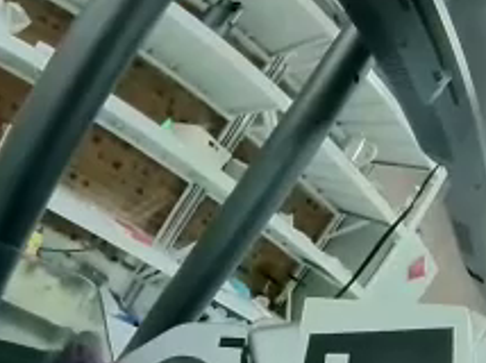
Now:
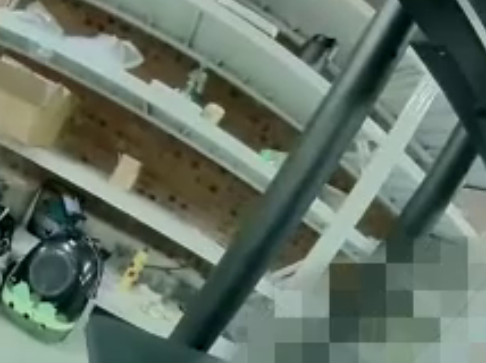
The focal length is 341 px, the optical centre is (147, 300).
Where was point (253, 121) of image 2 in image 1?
[158, 94]
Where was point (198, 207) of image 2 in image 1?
[101, 184]
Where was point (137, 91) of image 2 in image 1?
[28, 58]
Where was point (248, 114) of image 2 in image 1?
[154, 86]
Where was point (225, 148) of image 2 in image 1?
[125, 120]
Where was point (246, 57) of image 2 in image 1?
hidden
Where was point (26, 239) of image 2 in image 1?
out of view
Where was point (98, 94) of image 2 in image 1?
out of view
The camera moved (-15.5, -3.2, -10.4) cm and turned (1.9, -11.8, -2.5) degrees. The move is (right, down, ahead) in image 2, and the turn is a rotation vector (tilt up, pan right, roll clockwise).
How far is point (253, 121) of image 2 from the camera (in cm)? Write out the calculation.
In image 1: (158, 94)
Lens distortion: too large to triangulate
Depth ≈ 182.4 cm
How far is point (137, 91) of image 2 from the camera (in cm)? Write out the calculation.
In image 1: (28, 58)
Lens distortion: too large to triangulate
Depth ≈ 119.4 cm
